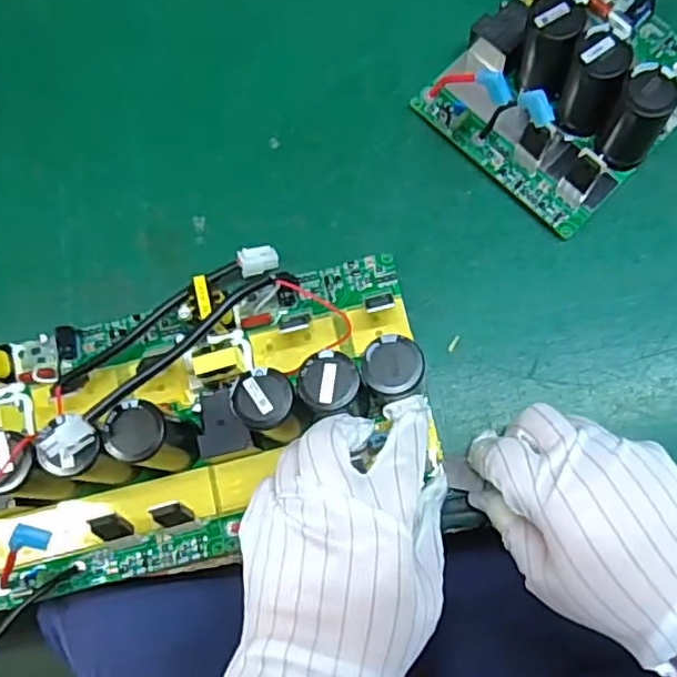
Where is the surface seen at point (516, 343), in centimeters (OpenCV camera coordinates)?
(10.0, 0.4, 35.2)

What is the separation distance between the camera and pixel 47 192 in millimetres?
416

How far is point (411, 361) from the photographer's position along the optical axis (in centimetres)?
30.1

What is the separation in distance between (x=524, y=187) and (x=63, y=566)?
0.320m

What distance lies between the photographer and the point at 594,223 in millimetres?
362

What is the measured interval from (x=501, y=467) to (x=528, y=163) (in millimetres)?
182

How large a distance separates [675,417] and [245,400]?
22.4 centimetres

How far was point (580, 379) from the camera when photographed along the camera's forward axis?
0.343m

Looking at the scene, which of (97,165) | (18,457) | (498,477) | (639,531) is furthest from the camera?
(97,165)

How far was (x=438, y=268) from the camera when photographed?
369mm

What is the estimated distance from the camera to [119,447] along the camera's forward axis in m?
0.310

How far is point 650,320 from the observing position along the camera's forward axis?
0.343 meters

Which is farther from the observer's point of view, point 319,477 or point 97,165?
point 97,165

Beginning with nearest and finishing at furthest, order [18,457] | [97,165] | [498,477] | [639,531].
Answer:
[639,531] → [498,477] → [18,457] → [97,165]

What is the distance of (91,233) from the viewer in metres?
0.405

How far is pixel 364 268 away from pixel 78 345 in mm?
163

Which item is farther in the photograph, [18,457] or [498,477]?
[18,457]

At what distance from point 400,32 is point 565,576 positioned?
32.4 cm

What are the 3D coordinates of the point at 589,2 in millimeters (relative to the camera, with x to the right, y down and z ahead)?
(150, -194, 390)

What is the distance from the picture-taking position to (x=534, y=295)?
1.174ft

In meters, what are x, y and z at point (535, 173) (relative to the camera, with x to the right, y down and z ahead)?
(0.113, -0.091, 0.369)

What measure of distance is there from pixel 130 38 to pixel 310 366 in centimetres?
25.7
